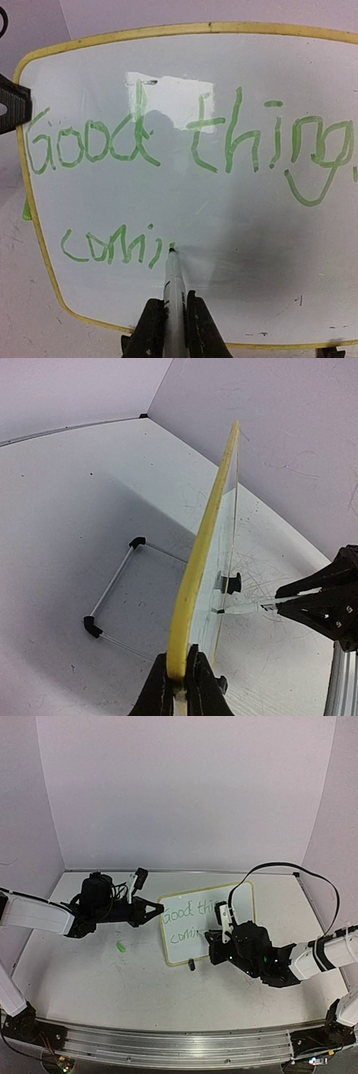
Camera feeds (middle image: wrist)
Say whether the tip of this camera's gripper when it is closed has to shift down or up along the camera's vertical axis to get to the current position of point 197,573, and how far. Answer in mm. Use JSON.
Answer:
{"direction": "up", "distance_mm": 38}

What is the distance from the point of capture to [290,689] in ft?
0.96

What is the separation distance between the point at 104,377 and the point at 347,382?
586 millimetres

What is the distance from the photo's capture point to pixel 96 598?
279 millimetres

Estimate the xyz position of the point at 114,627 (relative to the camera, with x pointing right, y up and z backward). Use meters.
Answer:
(-0.072, -0.100, -0.266)

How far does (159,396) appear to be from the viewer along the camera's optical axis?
2.333 ft

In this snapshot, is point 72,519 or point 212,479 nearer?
point 72,519

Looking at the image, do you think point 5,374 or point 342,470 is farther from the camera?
point 342,470

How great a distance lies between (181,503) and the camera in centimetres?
47.9

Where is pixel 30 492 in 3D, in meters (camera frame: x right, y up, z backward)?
(-0.223, 0.066, -0.336)

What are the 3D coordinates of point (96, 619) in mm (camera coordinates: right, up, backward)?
(-91, -91, -262)

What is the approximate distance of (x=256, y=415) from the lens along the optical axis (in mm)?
596

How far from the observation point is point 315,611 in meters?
0.20

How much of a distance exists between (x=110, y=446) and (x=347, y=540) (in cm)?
64.8

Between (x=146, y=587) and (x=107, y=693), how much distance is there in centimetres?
14.5

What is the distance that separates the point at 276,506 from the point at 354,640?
531 millimetres

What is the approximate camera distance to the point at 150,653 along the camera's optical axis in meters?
0.26

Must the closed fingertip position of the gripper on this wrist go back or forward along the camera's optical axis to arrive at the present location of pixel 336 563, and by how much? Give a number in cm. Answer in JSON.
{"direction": "forward", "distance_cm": 11.3}

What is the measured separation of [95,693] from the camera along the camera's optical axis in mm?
207

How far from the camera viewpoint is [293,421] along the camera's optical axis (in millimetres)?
556

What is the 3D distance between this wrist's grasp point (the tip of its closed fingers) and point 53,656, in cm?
18.6

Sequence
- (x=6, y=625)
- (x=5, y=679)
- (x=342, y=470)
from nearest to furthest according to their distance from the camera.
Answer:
1. (x=5, y=679)
2. (x=6, y=625)
3. (x=342, y=470)

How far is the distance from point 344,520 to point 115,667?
63.9cm

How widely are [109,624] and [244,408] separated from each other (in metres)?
0.61

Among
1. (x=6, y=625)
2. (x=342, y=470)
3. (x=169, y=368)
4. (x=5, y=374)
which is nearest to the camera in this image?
(x=6, y=625)

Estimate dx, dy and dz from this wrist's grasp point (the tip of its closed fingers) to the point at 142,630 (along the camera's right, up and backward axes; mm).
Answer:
(-44, -57, -183)
